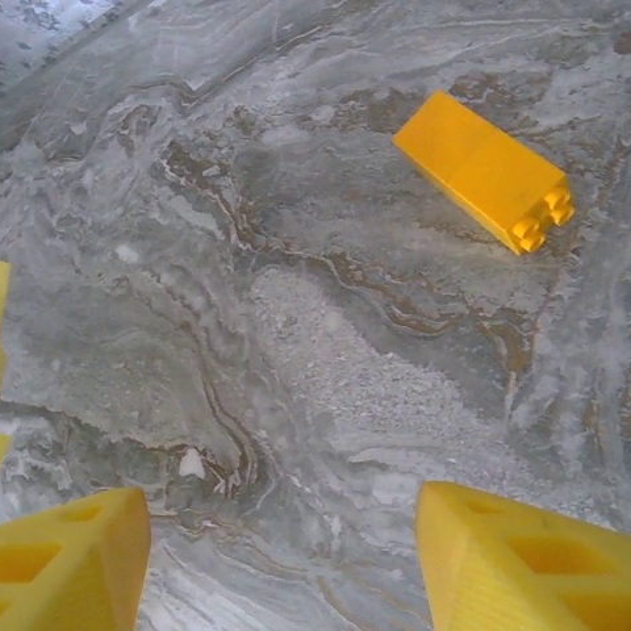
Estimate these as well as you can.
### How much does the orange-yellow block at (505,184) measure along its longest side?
8.1 cm

